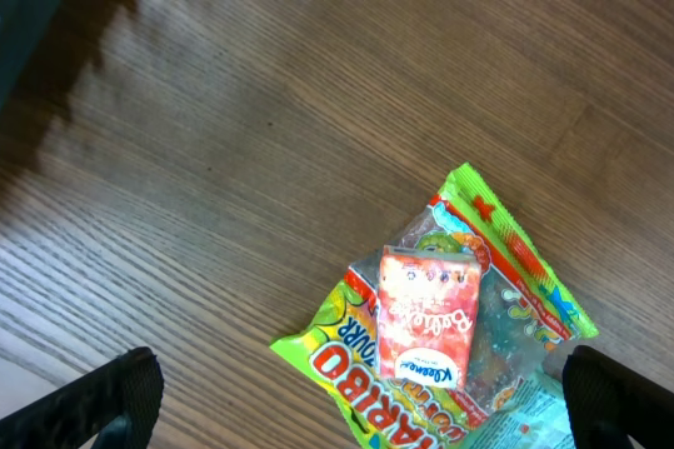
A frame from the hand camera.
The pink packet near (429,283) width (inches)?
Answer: 2.0 inches
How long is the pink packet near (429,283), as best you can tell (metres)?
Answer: 0.071 metres
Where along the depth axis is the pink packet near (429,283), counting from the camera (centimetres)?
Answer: 20.8 centimetres
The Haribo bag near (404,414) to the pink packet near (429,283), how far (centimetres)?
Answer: 9.6 centimetres
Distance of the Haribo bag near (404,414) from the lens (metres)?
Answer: 0.249 metres
